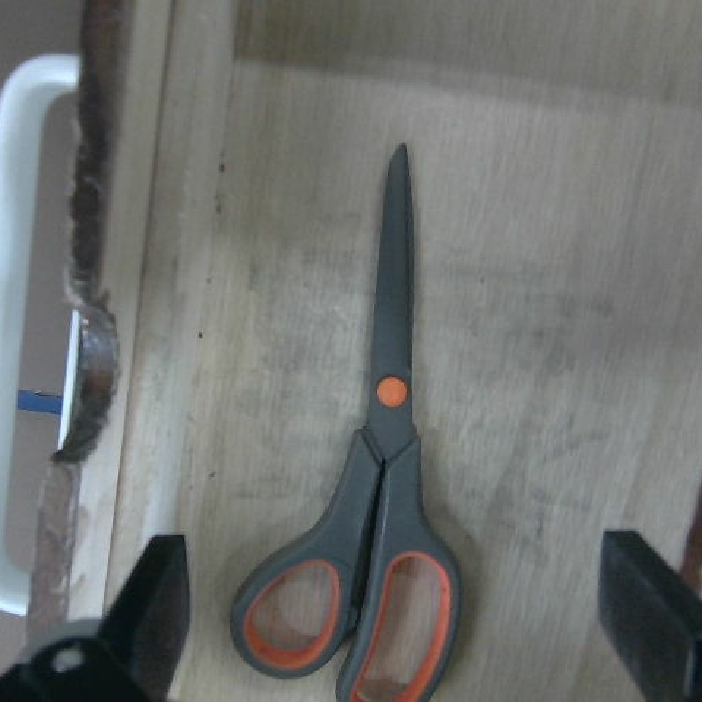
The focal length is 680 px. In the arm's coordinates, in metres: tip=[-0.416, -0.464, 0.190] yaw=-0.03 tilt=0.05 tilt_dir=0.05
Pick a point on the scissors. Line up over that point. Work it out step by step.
Scissors: at (370, 571)
Where the gripper would land: (367, 511)
Error right in the picture ≈ 0.002 m
Error up in the picture ≈ -0.021 m
Picture right, in the arm's axes = (cos(yaw), sin(yaw)) = (cos(-0.03), sin(-0.03)) = (1.000, -0.030)
Picture up, in the arm's axes = (-sin(yaw), cos(yaw)) = (0.030, 1.000)
Move = error right · picture right + error up · picture up = 0.002 · (1.000, -0.030) + (-0.021) · (0.030, 1.000) = (0.001, -0.021) m
Goal = tip + move = (-0.416, -0.464) + (0.001, -0.021) = (-0.415, -0.485) m
Length of the move = √(0.001² + (-0.021)²) = 0.021 m
Lined up before moving (within 0.02 m)? 0.021 ≥ 0.02, so no
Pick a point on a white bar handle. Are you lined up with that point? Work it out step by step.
White bar handle: at (43, 79)
Where the gripper would land: (367, 511)
Error right in the picture ≈ -0.089 m
Error up in the picture ≈ 0.129 m
Picture right, in the arm's axes = (cos(yaw), sin(yaw)) = (cos(-0.03), sin(-0.03)) = (1.000, -0.030)
Picture up, in the arm's axes = (-sin(yaw), cos(yaw)) = (0.030, 1.000)
Move = error right · picture right + error up · picture up = -0.089 · (1.000, -0.030) + 0.129 · (0.030, 1.000) = (-0.085, 0.132) m
Goal = tip + move = (-0.416, -0.464) + (-0.085, 0.132) = (-0.501, -0.332) m
Length of the move = √((-0.085)² + 0.132²) = 0.157 m
Lined up (within 0.02 m)? 0.157 ≥ 0.02, so no
